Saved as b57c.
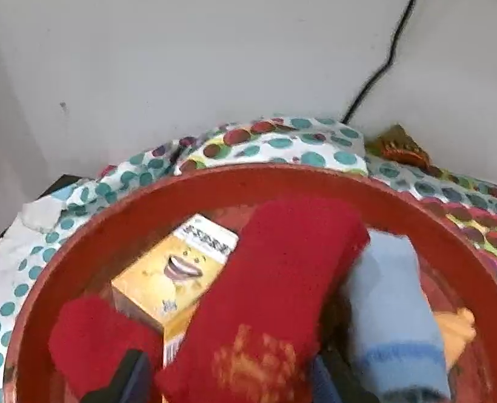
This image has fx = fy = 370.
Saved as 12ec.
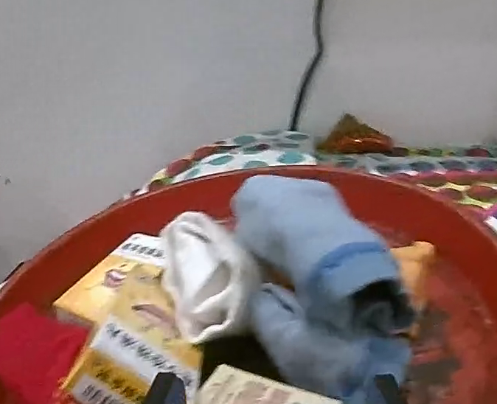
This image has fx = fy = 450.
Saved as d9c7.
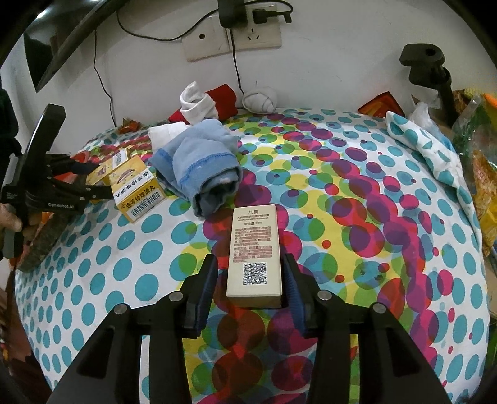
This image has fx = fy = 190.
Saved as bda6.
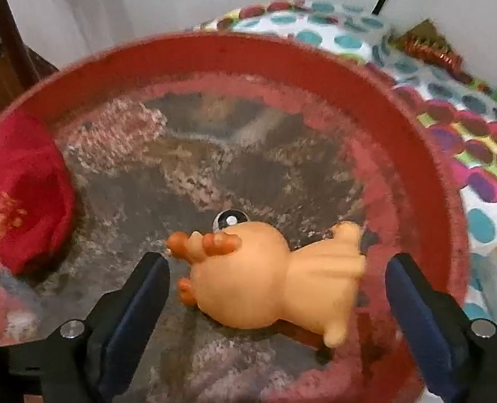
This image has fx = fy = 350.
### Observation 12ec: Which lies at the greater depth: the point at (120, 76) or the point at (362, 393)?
point at (120, 76)

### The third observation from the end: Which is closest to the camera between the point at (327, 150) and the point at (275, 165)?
point at (275, 165)

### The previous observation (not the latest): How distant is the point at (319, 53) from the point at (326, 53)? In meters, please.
0.012

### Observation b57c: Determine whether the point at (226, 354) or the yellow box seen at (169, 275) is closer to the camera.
point at (226, 354)

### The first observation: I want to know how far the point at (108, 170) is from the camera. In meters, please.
0.612

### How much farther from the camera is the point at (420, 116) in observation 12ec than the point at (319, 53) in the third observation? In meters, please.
0.245

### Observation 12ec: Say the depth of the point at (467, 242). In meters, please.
0.262

